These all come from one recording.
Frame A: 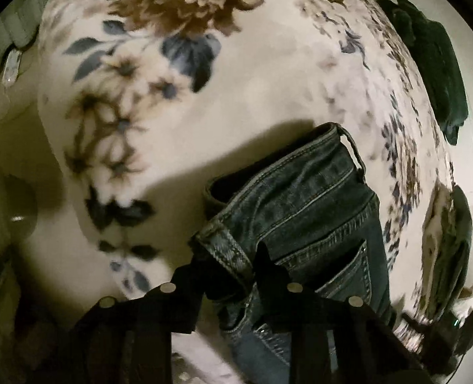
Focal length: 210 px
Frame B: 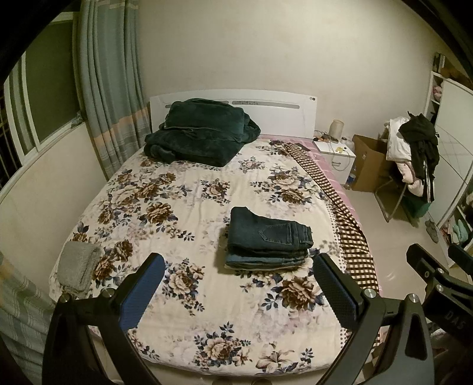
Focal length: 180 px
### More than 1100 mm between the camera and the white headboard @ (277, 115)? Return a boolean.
true

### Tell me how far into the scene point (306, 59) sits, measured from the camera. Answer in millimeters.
1313 mm

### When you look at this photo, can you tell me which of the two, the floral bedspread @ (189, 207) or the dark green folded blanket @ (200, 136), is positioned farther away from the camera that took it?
the dark green folded blanket

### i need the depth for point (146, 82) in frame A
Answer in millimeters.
119 mm

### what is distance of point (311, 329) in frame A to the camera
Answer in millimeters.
52 mm

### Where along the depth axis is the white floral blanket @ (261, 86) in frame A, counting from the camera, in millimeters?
144 mm

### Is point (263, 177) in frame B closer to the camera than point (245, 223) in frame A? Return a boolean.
false

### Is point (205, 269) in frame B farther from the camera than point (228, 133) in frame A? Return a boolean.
true

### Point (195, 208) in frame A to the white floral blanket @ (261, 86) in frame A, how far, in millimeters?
105 mm

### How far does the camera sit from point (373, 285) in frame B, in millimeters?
590 mm

